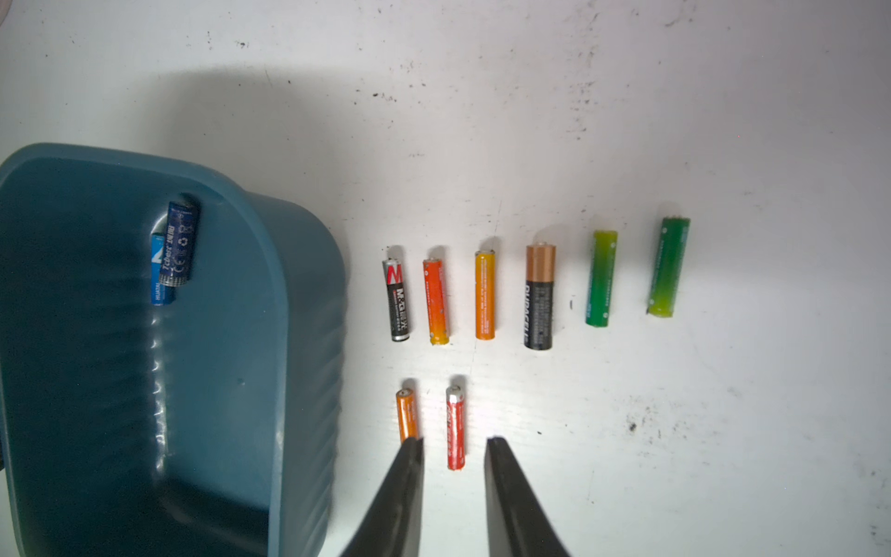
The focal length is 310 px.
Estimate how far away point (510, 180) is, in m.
0.157
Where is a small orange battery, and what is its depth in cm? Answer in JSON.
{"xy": [434, 281], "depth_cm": 16.2}
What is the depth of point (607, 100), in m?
0.144
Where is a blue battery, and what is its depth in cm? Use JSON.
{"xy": [181, 213], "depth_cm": 18.2}
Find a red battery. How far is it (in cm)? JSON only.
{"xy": [453, 393], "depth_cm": 16.9}
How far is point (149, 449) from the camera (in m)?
0.220
